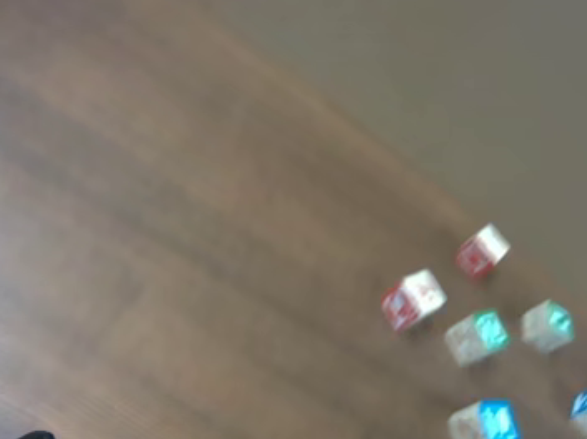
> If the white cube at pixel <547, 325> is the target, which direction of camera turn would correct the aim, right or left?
Right
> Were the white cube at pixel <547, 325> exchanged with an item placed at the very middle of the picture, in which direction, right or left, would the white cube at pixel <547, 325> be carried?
Left
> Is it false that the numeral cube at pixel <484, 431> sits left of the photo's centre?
Yes
